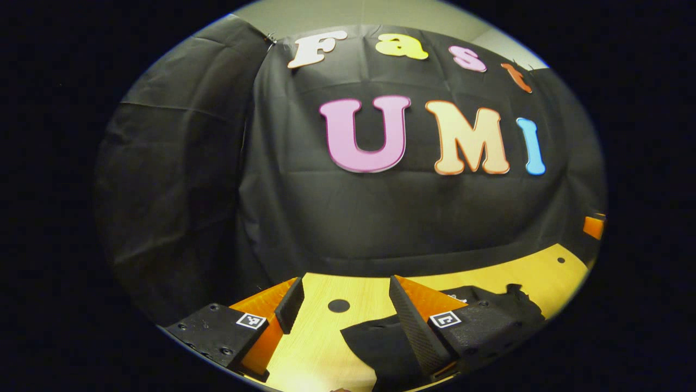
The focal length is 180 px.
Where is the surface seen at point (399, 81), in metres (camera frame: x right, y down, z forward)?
(0.185, -0.471, 0.458)

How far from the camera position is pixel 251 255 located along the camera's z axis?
59.2cm

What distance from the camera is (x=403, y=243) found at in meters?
0.560

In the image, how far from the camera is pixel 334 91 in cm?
51.8

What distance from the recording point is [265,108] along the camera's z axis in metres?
0.590

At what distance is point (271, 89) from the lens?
1.872 ft

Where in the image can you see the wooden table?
(321, 348)

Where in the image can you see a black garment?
(380, 343)

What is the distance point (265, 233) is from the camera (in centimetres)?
63.1

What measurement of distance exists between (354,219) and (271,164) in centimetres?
40.1

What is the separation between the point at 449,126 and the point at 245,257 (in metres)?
0.927

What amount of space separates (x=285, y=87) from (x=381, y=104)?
0.432 meters

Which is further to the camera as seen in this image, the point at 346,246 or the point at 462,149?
the point at 346,246

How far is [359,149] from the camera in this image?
539 millimetres

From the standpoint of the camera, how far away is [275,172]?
620mm

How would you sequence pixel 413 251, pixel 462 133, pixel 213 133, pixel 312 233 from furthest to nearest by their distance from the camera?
1. pixel 312 233
2. pixel 413 251
3. pixel 462 133
4. pixel 213 133

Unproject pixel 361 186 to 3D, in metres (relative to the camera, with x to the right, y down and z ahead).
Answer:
(0.045, -0.043, 0.556)

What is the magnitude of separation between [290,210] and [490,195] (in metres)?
0.760
